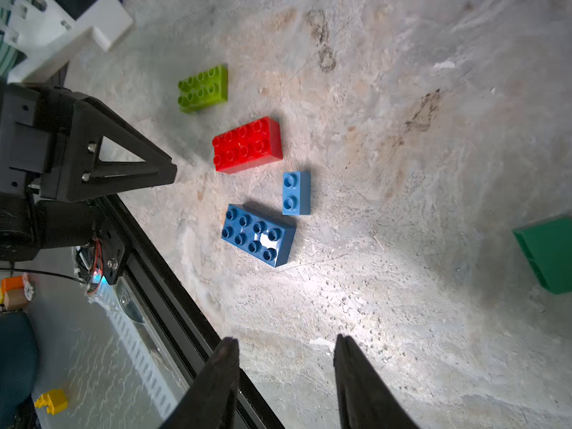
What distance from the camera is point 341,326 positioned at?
18.5 cm

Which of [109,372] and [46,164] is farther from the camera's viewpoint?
[109,372]

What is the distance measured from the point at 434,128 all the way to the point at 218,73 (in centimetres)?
19.2

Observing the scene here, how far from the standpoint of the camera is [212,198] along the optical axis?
24.5cm

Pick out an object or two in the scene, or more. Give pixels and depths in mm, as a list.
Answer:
- dark-green brick [561, 255]: 119 mm

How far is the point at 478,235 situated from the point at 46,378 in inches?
29.03

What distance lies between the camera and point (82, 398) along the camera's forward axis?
1.301 feet

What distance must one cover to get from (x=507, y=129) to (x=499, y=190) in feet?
0.10

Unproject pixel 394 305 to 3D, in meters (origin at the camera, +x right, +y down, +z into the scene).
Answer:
(0.074, 0.057, 0.167)

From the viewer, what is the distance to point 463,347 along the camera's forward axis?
15.0 cm

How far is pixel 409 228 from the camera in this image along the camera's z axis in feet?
0.53

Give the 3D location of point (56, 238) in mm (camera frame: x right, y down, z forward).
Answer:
(-309, 31, 317)

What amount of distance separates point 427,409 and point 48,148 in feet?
0.97

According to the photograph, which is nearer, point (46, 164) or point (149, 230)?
point (46, 164)

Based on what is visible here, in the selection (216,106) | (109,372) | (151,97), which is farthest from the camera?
(109,372)

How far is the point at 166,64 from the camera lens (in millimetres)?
276

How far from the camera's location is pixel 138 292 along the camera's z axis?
318mm

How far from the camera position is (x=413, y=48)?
6.21 inches
